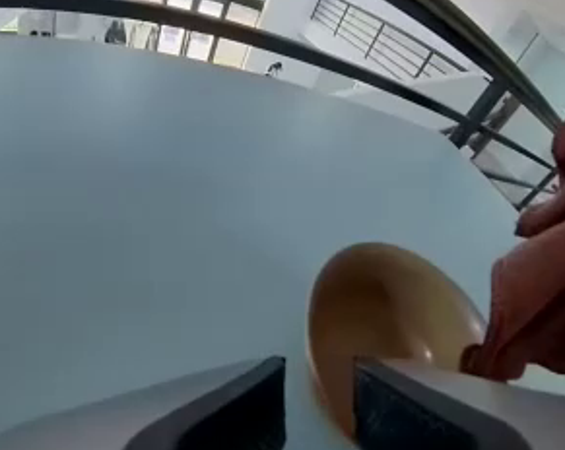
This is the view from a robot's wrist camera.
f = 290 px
As seen in the photo, which lies farther from the camera: the spot at (397, 47) or the spot at (263, 125)?
The spot at (397, 47)
Please give distance of the spot at (294, 8) from the spot at (224, 270).
306.4 inches
The spot at (253, 171) — depth?
10.8 inches
Give me the range from the camera to the spot at (181, 235).
7.8 inches
Which one is farther, camera-wise: the spot at (294, 8) or the spot at (224, 270)?
The spot at (294, 8)
Between the spot at (142, 12) and the spot at (397, 47), how far is it?
230.2 inches
For this image, determine the depth of the spot at (142, 12).
15.6 inches
Distance from the spot at (253, 171) to the spot at (181, 235)?
4.1 inches
